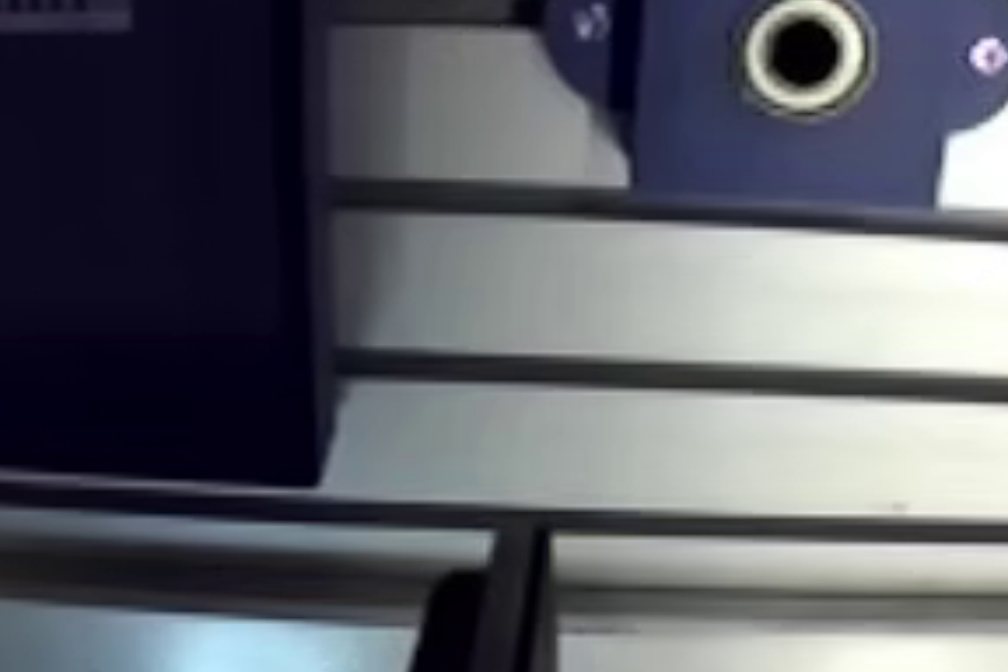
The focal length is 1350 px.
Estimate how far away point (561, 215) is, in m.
0.344
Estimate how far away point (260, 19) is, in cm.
30.5
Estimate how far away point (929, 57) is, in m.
0.299
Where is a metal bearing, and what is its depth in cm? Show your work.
Position in the image: (806, 50)
Edges: (740, 52), (873, 52)
Span in the image = 873 - 740 = 133 px
Real span ~ 3.1 cm
Depth = focal length * real span / span in the image = 1350 * 3.1 / 133 = 31.5 cm
